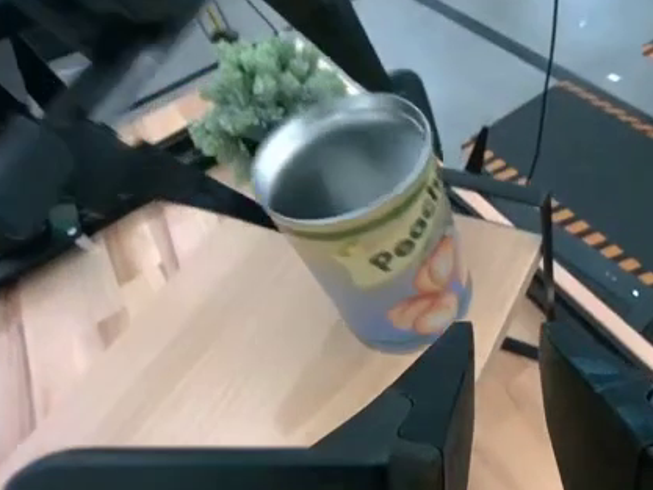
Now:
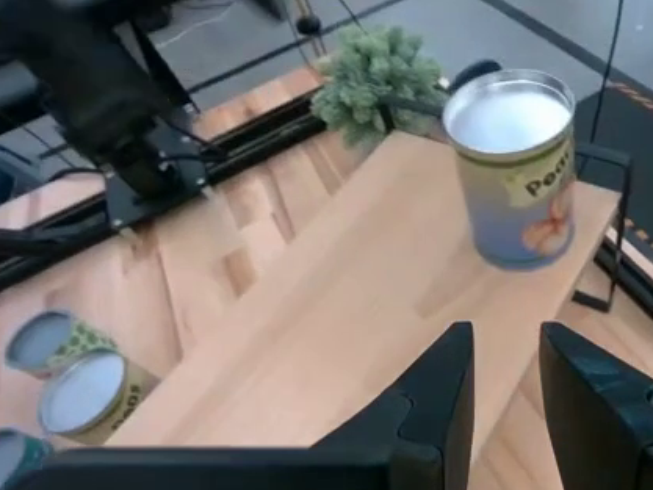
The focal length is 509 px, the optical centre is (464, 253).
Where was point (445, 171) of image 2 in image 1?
hidden
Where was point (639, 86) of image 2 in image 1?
[585, 83]
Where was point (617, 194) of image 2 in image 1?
[537, 238]
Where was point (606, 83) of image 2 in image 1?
[550, 82]
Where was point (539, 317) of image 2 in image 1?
hidden
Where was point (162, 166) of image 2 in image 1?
[22, 217]
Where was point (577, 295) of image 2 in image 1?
[507, 342]
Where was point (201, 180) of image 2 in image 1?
[73, 230]
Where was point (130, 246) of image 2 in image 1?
out of view
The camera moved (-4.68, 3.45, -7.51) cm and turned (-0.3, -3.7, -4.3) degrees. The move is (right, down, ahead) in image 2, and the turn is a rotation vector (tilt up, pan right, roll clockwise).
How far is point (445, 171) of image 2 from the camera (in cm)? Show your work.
Same point in image 1: hidden, so can't triangulate
Estimated depth: about 38.9 cm
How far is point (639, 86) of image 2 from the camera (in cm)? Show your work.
Same point in image 1: (585, 83)
Lens distortion: small
With the camera's turn undone = (585, 83) rotated by (0.3, 3.7, 4.3) degrees = (633, 88)
Disparity in x = 633 - 639 = -6 px, too small to triangulate
Estimated depth: about 194.2 cm
